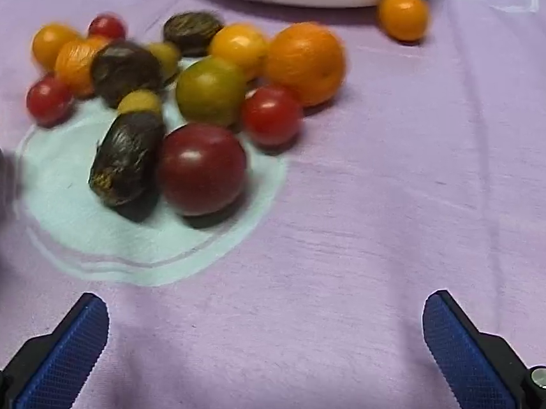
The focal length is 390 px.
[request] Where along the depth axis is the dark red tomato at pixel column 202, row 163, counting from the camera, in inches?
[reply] ~5.8 inches
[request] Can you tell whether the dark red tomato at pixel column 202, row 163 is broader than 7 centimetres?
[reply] no
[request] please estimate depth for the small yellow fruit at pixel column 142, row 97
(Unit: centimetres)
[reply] ~19.0 centimetres
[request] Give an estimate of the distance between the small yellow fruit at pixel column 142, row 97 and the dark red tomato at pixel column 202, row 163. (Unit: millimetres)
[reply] ~69 millimetres
